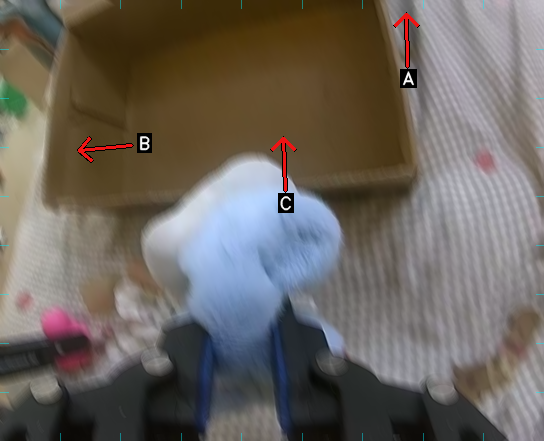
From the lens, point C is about 0.29 m away.
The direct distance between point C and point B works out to 0.19 m.
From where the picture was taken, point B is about 0.30 m away.
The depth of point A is 0.30 m.
